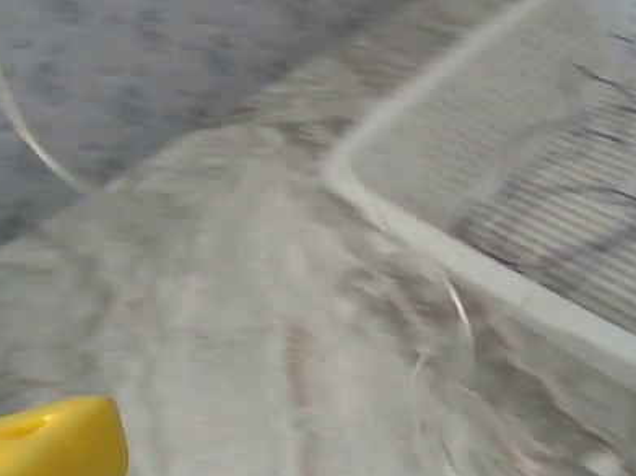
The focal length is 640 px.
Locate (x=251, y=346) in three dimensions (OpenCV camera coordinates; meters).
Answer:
(-0.046, 0.077, 0.469)

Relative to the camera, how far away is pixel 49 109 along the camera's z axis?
0.676 m

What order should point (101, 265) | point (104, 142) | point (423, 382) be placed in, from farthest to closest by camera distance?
point (104, 142) → point (101, 265) → point (423, 382)

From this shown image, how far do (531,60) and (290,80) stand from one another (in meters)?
0.305

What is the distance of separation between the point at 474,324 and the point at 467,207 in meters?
0.103

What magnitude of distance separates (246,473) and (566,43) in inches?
16.08

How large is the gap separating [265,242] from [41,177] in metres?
0.310

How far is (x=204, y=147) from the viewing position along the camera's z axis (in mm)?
672

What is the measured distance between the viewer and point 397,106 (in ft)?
1.420

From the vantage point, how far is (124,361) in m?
0.499

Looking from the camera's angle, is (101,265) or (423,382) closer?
(423,382)

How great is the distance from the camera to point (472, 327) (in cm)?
41.8

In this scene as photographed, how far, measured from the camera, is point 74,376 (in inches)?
19.91

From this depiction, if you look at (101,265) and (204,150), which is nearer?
(101,265)

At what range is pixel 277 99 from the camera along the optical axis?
2.277ft

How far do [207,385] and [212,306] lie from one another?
71 millimetres

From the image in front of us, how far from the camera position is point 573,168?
1.553ft

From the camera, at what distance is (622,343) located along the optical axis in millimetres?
263

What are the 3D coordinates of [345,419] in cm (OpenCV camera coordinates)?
(1.8, 11.2, 40.4)

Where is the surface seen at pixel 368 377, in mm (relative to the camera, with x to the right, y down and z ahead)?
(33, 90, 419)

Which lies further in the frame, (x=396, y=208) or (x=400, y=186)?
(x=400, y=186)

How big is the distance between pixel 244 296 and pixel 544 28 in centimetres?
32.1

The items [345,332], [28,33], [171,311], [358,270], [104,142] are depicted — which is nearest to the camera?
[345,332]
